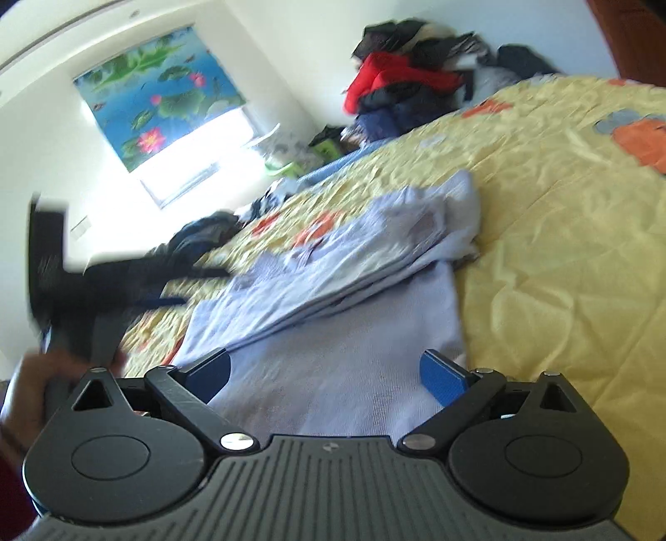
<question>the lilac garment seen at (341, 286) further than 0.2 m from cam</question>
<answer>yes</answer>
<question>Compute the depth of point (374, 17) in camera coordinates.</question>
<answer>1.62 m</answer>
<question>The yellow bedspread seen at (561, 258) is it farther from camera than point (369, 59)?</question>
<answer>no</answer>
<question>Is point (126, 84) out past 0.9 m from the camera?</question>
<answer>yes</answer>
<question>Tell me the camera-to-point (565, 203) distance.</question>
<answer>0.17 m</answer>
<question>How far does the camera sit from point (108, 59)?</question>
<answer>1.64 m</answer>
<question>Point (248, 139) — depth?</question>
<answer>2.52 m</answer>
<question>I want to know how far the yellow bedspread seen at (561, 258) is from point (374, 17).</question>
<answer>2.39 m</answer>
